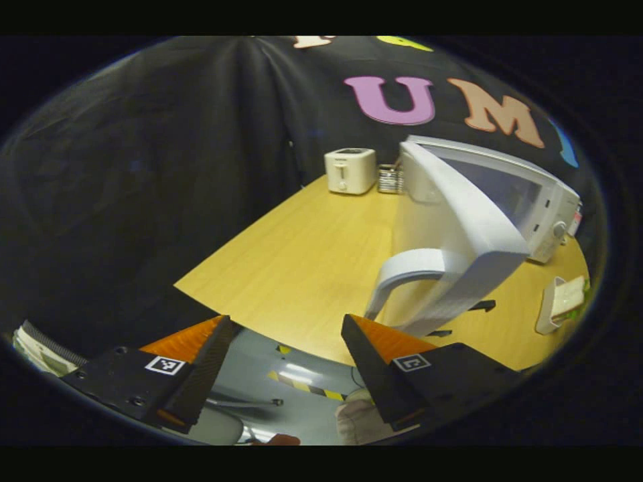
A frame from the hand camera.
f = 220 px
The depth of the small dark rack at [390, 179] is 62.9 centimeters.
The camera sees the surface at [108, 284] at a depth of 32.7 centimeters.
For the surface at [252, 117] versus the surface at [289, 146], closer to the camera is the surface at [252, 117].
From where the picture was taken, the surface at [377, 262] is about 37.4 centimeters away.
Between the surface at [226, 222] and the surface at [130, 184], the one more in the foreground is the surface at [130, 184].
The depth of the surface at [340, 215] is 51.7 centimeters.
